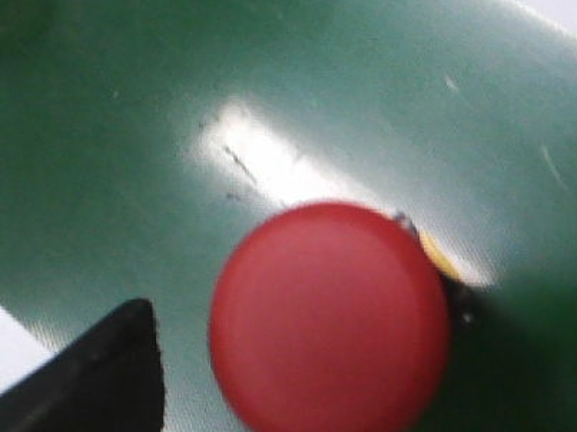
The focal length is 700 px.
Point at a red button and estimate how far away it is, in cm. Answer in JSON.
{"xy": [330, 326], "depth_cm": 9.8}
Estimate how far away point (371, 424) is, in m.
0.094
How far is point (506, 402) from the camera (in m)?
0.171
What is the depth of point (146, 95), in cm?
20.2
